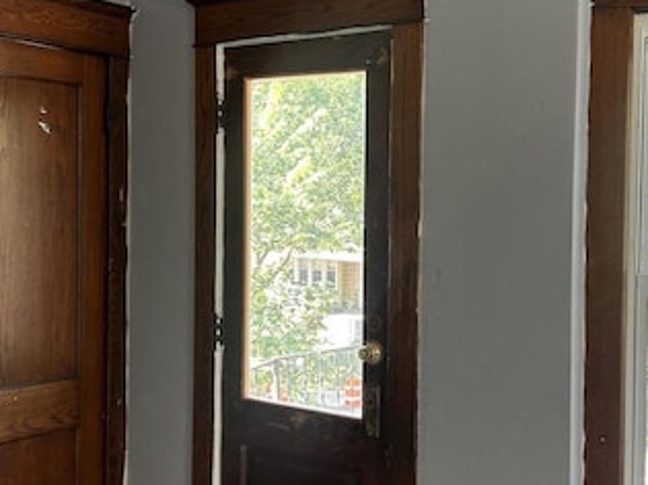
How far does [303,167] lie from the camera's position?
10.0ft

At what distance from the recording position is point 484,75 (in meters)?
2.60

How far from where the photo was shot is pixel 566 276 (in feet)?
8.12

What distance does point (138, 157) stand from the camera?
11.3 ft

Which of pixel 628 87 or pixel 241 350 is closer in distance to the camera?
pixel 628 87

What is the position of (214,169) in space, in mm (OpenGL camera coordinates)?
(-376, 253, -3226)

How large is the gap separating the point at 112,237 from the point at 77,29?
0.75 m

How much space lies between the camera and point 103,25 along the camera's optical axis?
3.36 m

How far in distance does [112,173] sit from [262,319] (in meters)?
0.81

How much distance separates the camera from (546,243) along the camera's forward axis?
2.50 m

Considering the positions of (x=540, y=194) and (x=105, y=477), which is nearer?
(x=540, y=194)

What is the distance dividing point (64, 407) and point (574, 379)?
180cm

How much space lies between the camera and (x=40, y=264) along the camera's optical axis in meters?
3.22

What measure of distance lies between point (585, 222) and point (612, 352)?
370 mm

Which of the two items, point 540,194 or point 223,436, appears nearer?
point 540,194

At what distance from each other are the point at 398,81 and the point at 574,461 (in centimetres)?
121

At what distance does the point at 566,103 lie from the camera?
2.46 m

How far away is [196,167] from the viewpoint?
3272 millimetres

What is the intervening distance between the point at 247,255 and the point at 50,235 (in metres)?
0.69

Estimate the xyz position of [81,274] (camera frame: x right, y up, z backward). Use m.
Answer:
(-0.86, -0.11, -3.34)

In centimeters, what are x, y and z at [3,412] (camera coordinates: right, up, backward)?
(-106, -56, -311)
